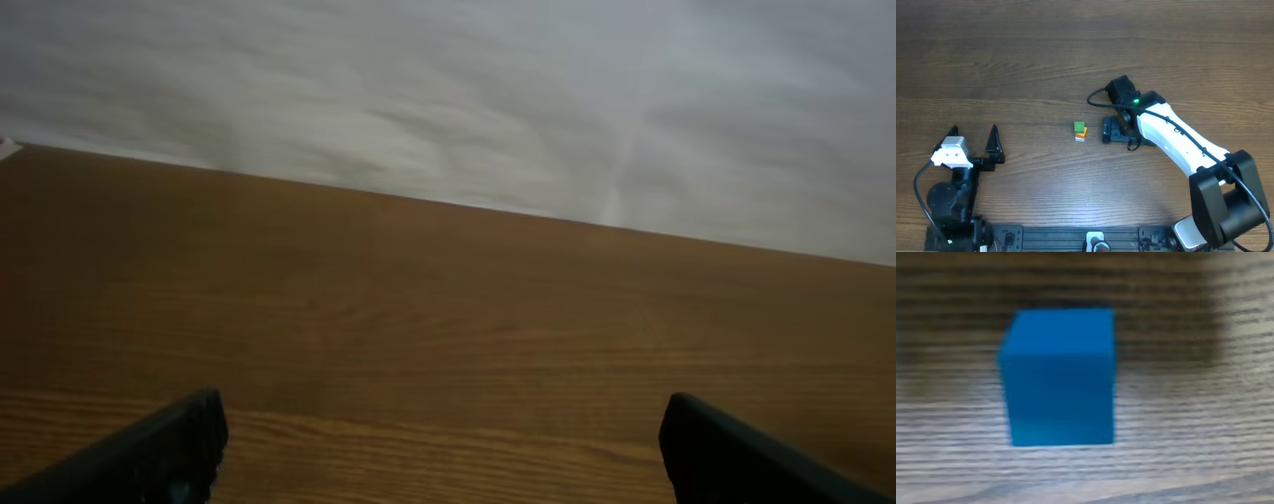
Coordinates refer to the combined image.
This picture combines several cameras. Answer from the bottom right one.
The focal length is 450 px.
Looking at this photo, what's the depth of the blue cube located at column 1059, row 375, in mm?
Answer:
99 mm
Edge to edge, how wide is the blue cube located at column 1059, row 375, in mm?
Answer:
26 mm
